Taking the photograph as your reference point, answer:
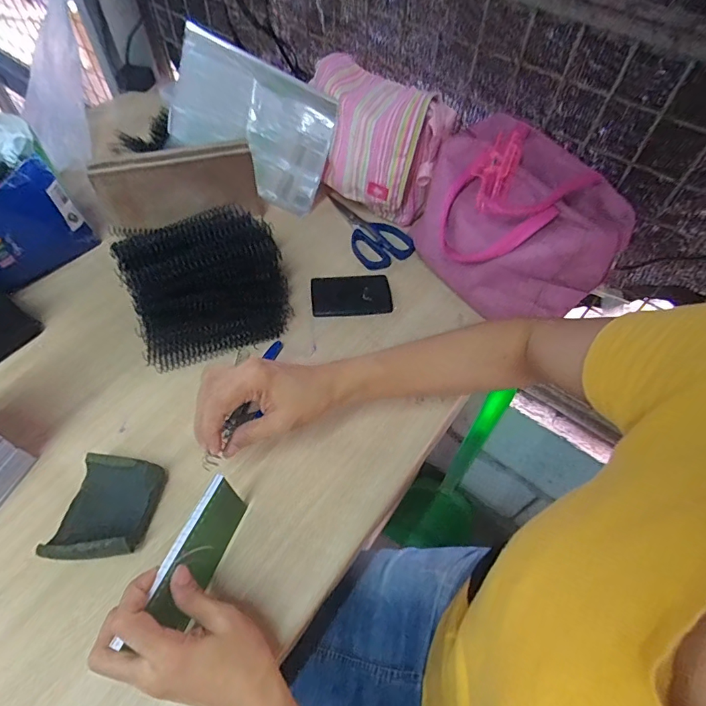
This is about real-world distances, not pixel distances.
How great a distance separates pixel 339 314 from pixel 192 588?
1.155ft

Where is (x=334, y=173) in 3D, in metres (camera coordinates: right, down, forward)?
(-0.028, -0.263, 0.660)

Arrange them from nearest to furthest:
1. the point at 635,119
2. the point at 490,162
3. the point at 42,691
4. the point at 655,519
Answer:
the point at 655,519 → the point at 42,691 → the point at 490,162 → the point at 635,119

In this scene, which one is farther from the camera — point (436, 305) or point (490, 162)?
point (436, 305)

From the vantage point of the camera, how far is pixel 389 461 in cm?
47.5

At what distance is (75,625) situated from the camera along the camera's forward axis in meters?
0.38

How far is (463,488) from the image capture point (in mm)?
1246

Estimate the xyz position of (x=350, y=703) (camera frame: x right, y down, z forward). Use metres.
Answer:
(-0.003, 0.403, 0.519)

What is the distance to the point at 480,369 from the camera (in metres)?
0.43

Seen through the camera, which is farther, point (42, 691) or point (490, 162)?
point (490, 162)

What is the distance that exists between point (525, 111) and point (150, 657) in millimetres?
707

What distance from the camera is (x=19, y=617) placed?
0.38 m

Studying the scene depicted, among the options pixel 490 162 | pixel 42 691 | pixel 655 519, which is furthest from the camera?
pixel 490 162

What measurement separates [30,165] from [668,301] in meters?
0.85

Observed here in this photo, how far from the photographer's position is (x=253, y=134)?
67.6cm

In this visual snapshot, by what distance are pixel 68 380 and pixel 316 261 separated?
339 millimetres

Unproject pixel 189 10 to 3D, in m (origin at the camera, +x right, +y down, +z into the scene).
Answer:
(-0.301, -0.630, 0.829)

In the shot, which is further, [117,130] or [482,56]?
[117,130]

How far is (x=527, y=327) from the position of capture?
17.13 inches

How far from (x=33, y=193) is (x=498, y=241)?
1.776ft

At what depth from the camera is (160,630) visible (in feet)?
1.00

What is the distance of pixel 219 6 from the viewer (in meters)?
0.78

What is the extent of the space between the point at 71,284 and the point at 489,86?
0.61m
